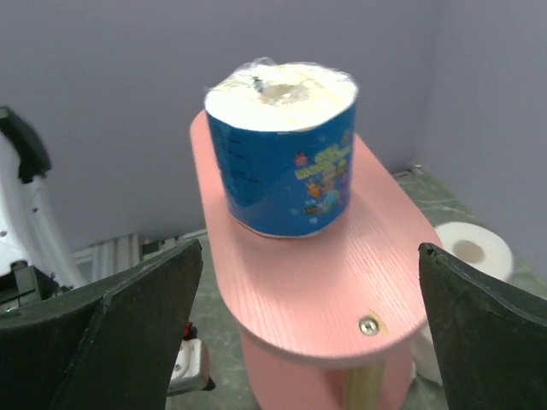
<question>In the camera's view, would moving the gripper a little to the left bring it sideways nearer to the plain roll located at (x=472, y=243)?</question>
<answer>no</answer>
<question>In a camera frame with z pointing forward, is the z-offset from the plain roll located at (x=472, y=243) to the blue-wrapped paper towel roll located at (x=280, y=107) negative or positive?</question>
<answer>negative</answer>
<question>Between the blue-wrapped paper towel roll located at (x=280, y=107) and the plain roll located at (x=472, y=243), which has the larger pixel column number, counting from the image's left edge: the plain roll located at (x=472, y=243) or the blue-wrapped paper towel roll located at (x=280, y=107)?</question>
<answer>the plain roll</answer>
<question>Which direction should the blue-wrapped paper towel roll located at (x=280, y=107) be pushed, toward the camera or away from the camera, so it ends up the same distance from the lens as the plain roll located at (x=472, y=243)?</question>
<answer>away from the camera</answer>
